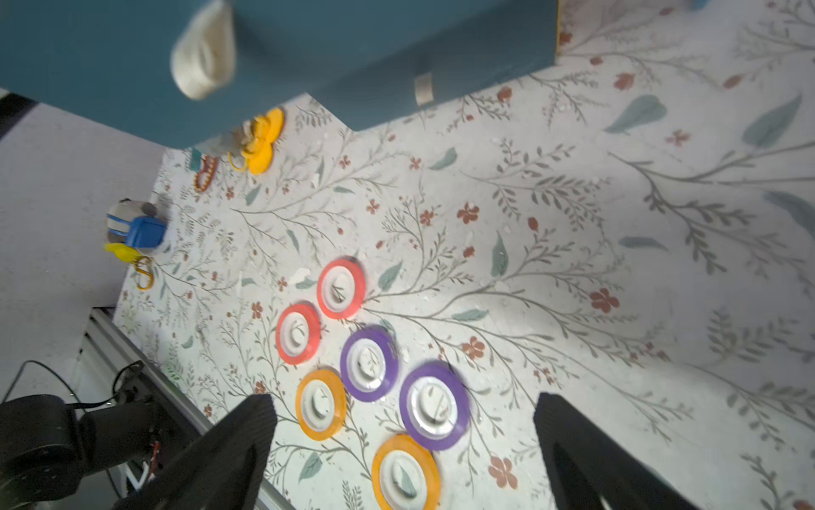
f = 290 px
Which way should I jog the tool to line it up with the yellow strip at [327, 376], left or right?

Left

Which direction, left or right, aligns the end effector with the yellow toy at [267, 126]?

Left

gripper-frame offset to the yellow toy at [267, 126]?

17.9 centimetres left; 5.7 centimetres up; 32.9 centimetres forward

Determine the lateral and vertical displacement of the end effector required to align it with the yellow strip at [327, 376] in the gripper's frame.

7.3 centimetres left; 12.8 centimetres down

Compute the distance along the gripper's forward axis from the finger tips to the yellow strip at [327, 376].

About 12.4 centimetres

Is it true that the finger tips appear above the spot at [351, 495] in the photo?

Yes

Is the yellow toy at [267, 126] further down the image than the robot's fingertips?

No

